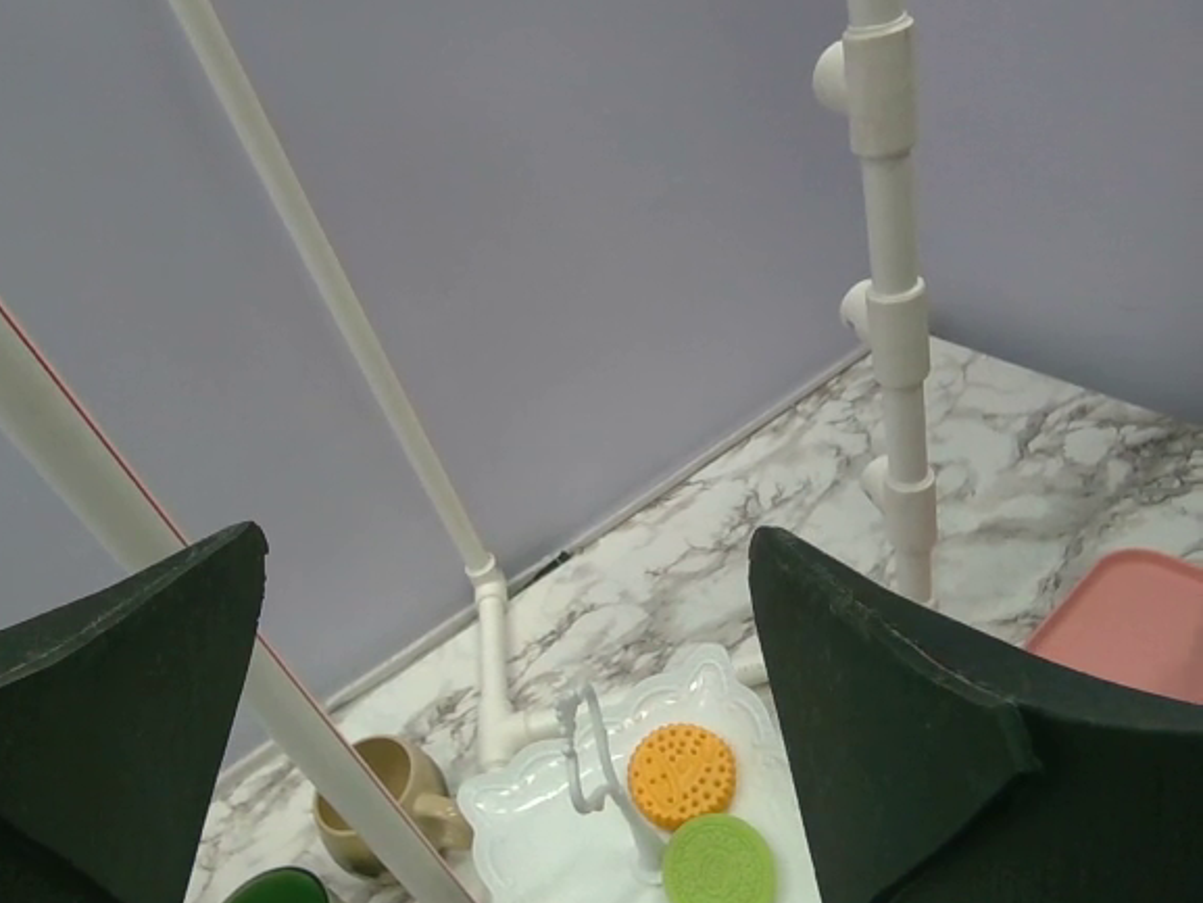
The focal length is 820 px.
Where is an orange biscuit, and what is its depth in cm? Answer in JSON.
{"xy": [682, 768], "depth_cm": 35.9}
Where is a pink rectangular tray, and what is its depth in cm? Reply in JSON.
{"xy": [1126, 628], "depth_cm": 61.1}
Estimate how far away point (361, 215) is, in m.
0.666
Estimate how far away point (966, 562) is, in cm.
70.9
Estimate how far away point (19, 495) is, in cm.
63.2
